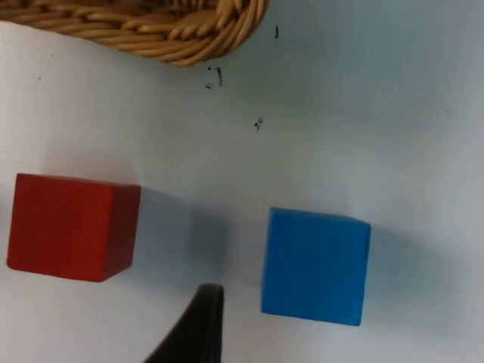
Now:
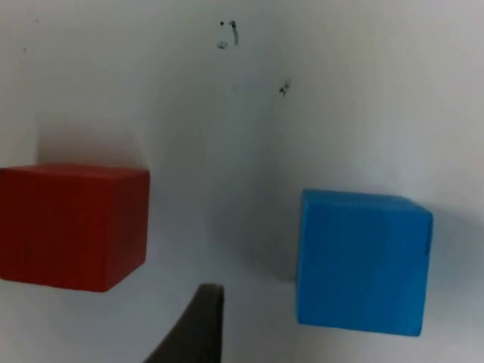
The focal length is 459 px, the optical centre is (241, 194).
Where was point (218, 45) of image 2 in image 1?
[206, 86]
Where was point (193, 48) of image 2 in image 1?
[184, 86]
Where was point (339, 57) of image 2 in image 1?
[303, 102]
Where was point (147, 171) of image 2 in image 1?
[139, 186]
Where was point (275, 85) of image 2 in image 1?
[251, 120]
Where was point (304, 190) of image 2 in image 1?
[271, 208]
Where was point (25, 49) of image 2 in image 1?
[39, 78]
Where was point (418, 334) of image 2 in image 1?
[358, 324]
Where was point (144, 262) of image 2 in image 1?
[131, 265]
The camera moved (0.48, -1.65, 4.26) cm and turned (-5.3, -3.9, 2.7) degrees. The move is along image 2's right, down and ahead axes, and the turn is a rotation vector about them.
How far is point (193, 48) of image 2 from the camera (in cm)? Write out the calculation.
In image 1: (184, 86)
Lens distortion: small
With the camera's turn undone = (184, 86) rotated by (5.3, 3.9, -2.7) degrees = (208, 43)
Disparity in x = 208 - 193 = 15 px
Pixels from centre = 208 - 241 = -33 px
Depth = (focal length × move right - pixels from centre × move ahead) / disparity = (459 × 0.48 - (-33) × 4.26) / 15 = (220.32 - (-140.58)) / 15 = 360.9 / 15 = 24.1 cm
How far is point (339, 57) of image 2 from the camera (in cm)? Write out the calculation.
In image 1: (303, 102)
Lens distortion: small
With the camera's turn undone = (303, 102) rotated by (5.3, 3.9, -2.7) degrees = (331, 52)
Disparity in x = 331 - 339 = -8 px, too small to triangulate
Depth by eye ≈ 22.3 cm
